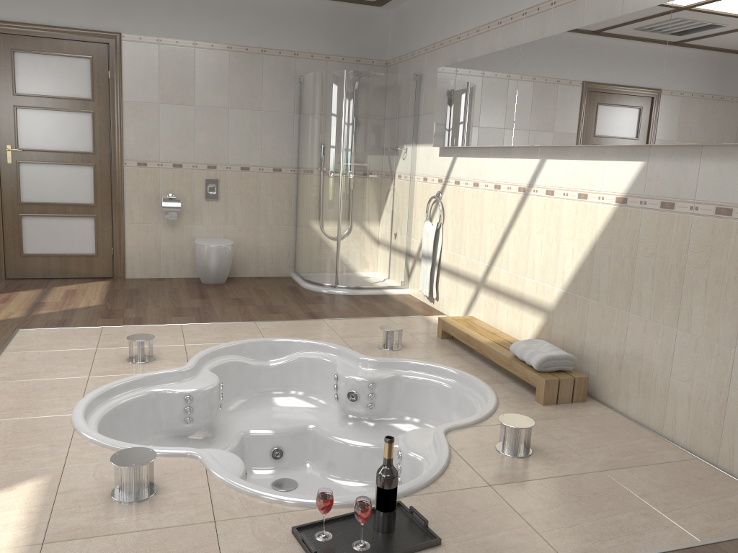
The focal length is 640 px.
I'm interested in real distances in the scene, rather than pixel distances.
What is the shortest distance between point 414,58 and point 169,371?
11.7 ft

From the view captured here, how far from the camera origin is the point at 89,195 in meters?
5.64

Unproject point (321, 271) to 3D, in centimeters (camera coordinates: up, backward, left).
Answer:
(4, -568, 43)

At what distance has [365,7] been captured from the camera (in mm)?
6066

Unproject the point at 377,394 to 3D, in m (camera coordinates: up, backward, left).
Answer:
(-0.68, -3.66, -0.05)

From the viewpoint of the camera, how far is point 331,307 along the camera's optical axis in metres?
5.11

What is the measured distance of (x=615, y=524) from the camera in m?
2.16

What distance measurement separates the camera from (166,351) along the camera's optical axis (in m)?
3.77

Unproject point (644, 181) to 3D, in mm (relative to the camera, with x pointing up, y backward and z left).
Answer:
(448, -2997, -1293)

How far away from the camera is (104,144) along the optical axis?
5584mm

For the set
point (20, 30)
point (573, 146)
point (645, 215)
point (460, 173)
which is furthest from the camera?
point (20, 30)

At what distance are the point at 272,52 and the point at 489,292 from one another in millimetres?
3136

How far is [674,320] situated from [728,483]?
71 centimetres

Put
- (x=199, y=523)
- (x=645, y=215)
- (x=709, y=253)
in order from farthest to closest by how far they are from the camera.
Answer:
(x=645, y=215) → (x=709, y=253) → (x=199, y=523)

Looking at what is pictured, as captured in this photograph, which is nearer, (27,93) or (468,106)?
(468,106)

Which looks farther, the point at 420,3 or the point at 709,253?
the point at 420,3

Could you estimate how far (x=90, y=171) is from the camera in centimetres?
560

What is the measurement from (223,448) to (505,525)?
182 cm

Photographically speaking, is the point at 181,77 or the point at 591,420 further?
the point at 181,77

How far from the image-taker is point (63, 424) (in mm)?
2717

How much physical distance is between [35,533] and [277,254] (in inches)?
173

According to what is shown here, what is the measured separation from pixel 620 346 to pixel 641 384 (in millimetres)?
218

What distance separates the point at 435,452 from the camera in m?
2.71
